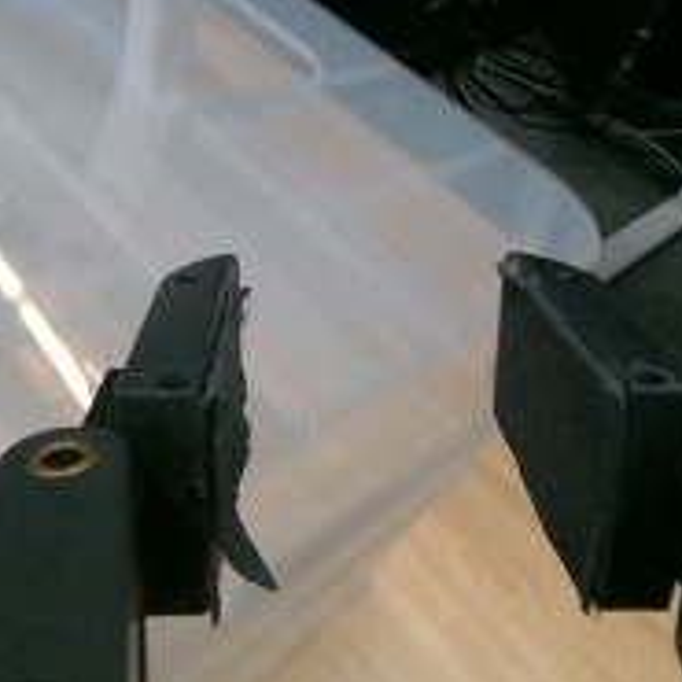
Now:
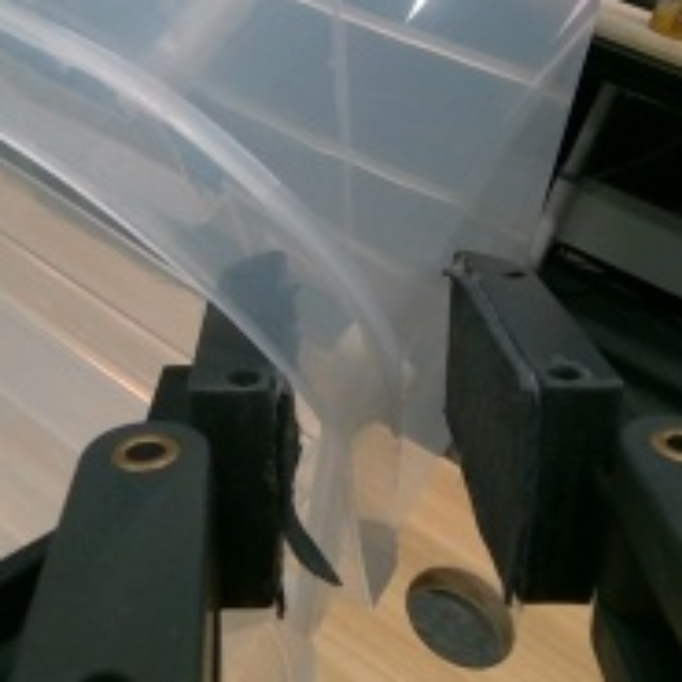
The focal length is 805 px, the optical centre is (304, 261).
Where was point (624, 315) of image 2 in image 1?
out of view
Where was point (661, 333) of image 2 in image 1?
out of view
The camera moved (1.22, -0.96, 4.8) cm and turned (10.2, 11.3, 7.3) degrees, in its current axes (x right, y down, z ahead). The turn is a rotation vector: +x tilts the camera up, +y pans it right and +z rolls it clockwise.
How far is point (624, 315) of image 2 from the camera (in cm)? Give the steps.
Match in image 1: out of view, so can't triangulate
Depth by eye: about 189.8 cm
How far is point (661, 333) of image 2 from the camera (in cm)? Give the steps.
Match in image 1: out of view, so can't triangulate
Depth by eye: about 187.1 cm
